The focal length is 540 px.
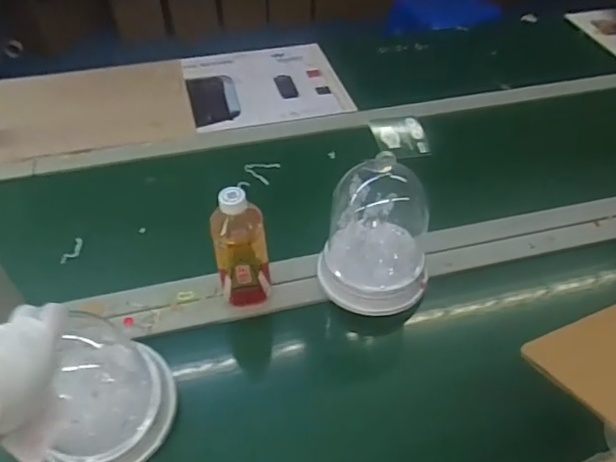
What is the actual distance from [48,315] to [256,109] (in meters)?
0.711

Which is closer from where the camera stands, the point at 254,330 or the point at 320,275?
the point at 320,275

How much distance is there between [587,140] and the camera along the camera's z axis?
161.4 centimetres

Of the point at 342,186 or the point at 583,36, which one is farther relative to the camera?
the point at 583,36

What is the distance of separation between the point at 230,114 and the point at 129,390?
0.631 metres

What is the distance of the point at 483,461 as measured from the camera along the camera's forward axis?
640mm

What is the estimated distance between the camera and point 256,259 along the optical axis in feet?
2.208

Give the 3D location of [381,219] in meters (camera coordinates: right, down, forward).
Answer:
(0.104, -0.016, 0.765)

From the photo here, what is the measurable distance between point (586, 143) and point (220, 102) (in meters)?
1.134

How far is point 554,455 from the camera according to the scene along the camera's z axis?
56.5 centimetres

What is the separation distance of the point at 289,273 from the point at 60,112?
0.636 m

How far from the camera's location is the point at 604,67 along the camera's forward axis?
1282 mm

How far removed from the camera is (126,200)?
0.866 m

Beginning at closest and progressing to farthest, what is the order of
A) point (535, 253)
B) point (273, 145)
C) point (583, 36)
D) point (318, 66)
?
1. point (535, 253)
2. point (273, 145)
3. point (318, 66)
4. point (583, 36)

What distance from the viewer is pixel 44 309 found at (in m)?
0.469

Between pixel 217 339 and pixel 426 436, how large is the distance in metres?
0.343

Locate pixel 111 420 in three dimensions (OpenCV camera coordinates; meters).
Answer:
(-0.211, 0.204, 0.582)

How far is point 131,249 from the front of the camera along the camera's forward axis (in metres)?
0.850

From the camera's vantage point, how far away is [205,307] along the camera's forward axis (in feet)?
2.469

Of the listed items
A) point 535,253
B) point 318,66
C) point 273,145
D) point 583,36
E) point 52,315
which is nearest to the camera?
point 52,315

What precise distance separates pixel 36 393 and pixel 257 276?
320 millimetres

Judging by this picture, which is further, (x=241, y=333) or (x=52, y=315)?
(x=241, y=333)

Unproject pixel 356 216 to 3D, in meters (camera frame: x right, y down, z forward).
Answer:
(0.068, -0.020, 0.754)
